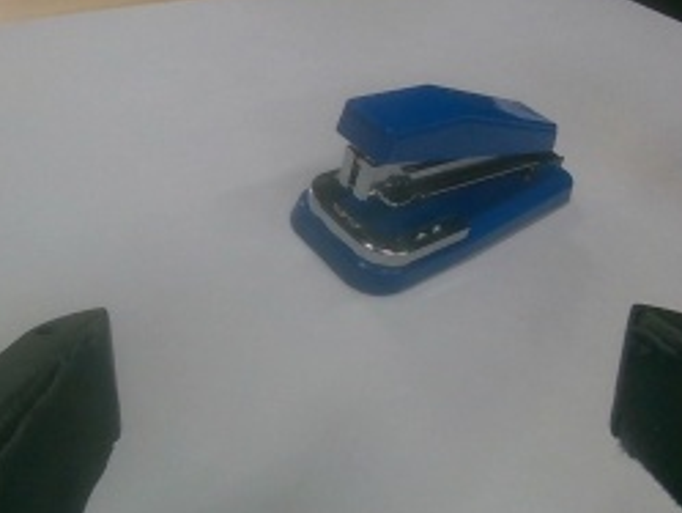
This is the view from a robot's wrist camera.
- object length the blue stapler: 4.4 in
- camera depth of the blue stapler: 9.2 in
